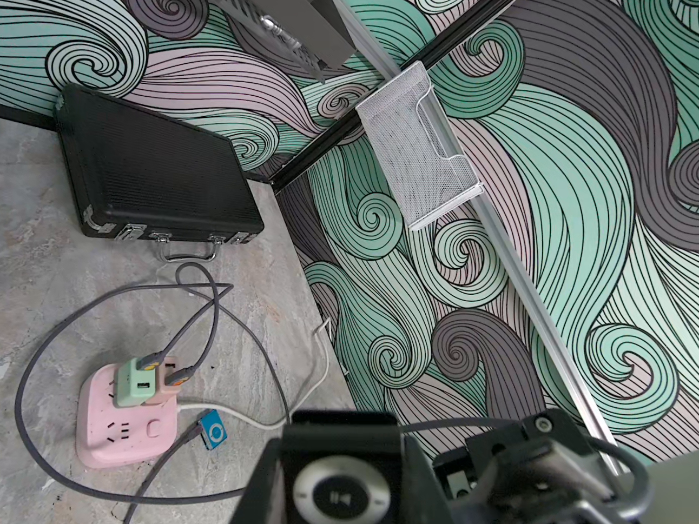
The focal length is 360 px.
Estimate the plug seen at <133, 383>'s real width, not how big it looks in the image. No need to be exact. 4 cm
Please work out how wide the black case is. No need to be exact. 28 cm
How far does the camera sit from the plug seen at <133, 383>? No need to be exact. 38 cm
